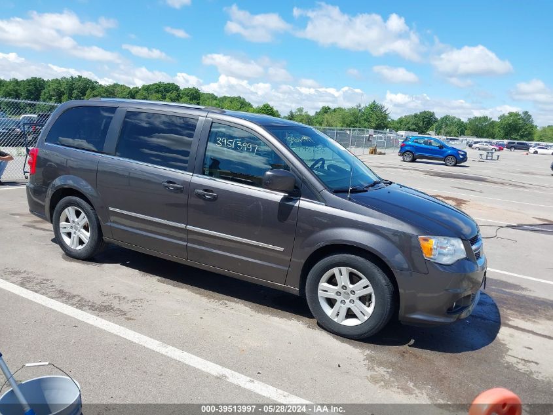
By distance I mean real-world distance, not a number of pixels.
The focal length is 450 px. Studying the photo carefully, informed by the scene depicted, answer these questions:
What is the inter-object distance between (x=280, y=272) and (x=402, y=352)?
1.27 m

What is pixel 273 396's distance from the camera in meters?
3.08

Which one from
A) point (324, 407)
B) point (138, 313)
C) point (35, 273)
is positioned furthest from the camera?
point (35, 273)

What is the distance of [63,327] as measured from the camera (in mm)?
3864

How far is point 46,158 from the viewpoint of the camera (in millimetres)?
5600

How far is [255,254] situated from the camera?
4.32 meters

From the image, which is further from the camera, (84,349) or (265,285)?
(265,285)

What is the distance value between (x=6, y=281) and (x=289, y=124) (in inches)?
135

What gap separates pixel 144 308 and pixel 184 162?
1.50m

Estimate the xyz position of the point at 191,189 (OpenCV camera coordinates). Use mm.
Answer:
(-853, -178, 4570)

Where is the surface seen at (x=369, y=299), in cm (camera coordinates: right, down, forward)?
(81, 80, 395)

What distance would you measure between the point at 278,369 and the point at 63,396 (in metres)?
1.54

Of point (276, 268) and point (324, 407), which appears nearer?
point (324, 407)

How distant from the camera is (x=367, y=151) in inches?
1347

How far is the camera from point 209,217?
4496 millimetres

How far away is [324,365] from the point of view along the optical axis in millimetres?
3537

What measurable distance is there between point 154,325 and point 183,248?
94 cm

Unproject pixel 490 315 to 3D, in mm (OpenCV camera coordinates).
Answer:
(2263, 1136, 4810)

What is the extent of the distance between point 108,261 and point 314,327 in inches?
114

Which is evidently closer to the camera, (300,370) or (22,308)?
(300,370)

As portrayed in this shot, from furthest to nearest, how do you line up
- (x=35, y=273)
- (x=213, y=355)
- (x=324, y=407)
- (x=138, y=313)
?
(x=35, y=273)
(x=138, y=313)
(x=213, y=355)
(x=324, y=407)

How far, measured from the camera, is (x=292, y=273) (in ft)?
13.8

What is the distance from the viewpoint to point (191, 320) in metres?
4.18
